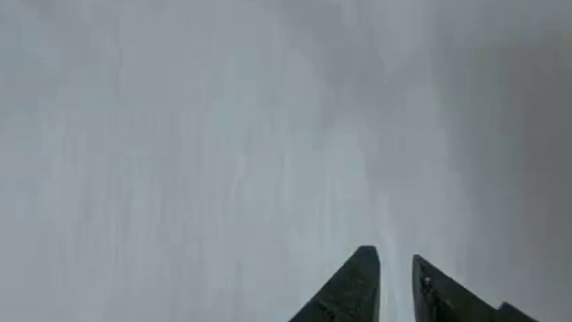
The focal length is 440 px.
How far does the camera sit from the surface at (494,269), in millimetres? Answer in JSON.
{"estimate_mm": 274}
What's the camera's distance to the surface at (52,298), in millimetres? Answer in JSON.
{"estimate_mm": 293}
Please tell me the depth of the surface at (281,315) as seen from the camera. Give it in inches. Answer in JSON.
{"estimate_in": 10.8}
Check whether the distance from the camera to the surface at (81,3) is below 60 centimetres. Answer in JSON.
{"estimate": true}
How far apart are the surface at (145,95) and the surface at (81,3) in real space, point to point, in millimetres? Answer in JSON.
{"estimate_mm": 108}
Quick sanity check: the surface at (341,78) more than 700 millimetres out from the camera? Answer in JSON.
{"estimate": false}
